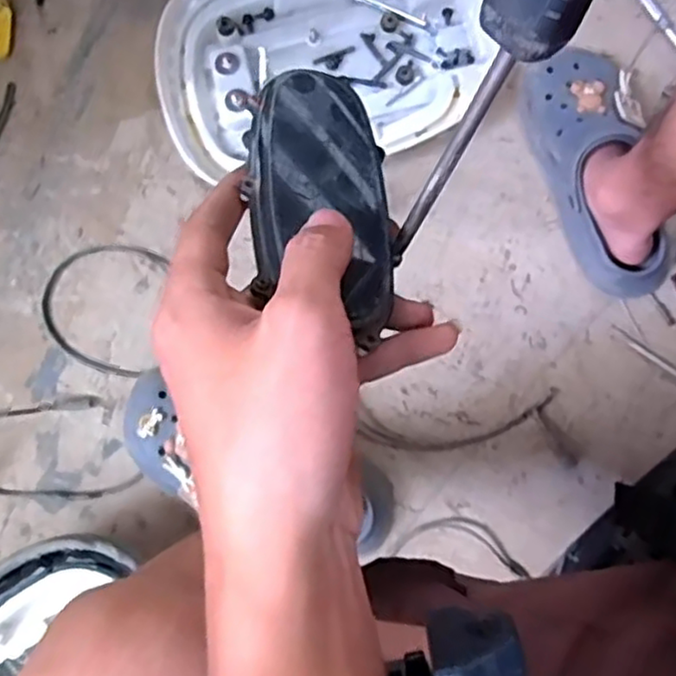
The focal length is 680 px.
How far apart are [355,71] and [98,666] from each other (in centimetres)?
64.1

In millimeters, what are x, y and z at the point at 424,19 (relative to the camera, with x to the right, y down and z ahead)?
(96, -355, 732)

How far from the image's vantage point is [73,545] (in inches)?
24.42

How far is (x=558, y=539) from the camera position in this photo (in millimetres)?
663

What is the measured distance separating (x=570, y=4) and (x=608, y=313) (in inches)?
22.50

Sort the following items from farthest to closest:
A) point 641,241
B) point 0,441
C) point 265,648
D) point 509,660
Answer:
point 0,441, point 641,241, point 509,660, point 265,648

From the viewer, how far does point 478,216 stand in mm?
711

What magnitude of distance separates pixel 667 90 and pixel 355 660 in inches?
28.01

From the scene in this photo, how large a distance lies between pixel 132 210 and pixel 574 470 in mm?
531

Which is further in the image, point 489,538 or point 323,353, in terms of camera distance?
point 489,538

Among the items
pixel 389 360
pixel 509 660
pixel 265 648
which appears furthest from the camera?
pixel 389 360

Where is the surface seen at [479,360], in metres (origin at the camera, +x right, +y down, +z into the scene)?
(0.145, 0.022, 0.697)

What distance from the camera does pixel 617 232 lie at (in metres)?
0.631

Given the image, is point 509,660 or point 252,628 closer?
point 252,628

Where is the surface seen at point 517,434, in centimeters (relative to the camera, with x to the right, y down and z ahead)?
(17.9, 9.5, 68.1)

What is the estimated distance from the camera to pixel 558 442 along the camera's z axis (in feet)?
2.206

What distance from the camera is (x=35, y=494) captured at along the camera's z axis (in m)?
0.709

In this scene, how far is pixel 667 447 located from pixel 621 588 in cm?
31.4

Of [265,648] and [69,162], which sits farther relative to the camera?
[69,162]

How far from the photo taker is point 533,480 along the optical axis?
67.6cm

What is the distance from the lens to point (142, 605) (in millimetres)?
275

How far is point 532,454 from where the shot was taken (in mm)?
677

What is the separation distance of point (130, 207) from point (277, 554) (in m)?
0.619
